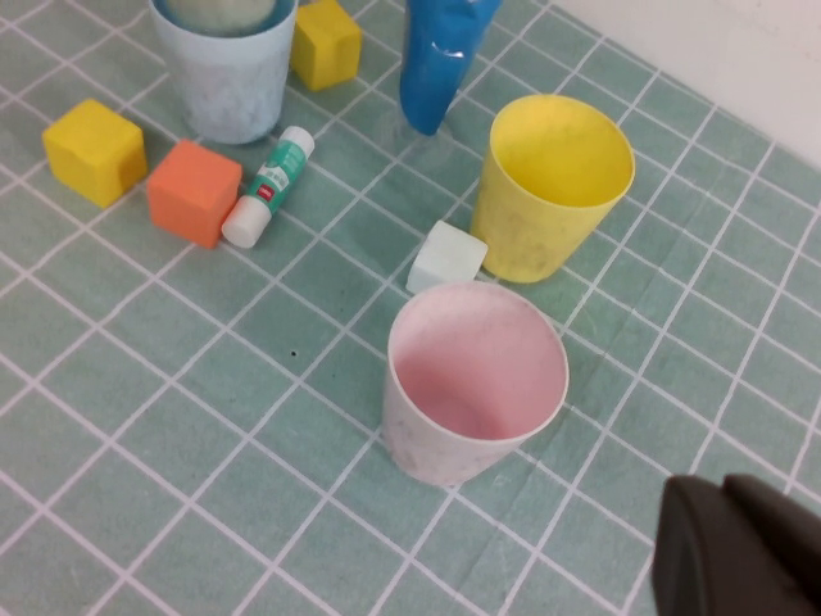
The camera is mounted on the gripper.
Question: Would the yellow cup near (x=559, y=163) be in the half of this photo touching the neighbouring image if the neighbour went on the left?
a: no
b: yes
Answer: a

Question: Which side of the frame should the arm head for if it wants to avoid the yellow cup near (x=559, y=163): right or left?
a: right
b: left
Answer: b

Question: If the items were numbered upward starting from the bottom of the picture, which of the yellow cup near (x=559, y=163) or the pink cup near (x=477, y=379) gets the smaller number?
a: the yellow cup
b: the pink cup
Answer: b

